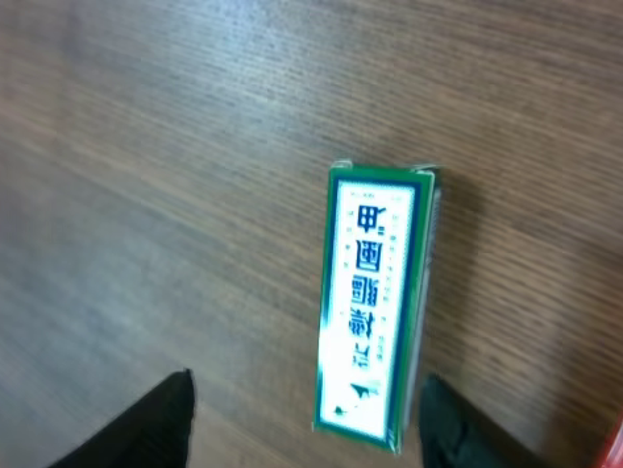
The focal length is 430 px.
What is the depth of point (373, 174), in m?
0.129
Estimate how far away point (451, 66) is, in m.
0.140
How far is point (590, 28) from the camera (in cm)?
12.5
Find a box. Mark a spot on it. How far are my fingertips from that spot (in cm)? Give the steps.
Where the fingertips would meet: at (304, 393), depth ≈ 9.5 cm
Box: at (383, 199), depth ≈ 12.8 cm
Forward = object depth - fingertip depth = 12.8 - 9.5 = 3.3 cm
Right of the fingertips ≈ 2.4 cm
Down from the fingertips ≈ -4.6 cm
Total distance = sqrt(forward^2 + right^2 + down^2) = sqrt(3.3^2 + 2.4^2 + (-4.6)^2) = 6.1 cm
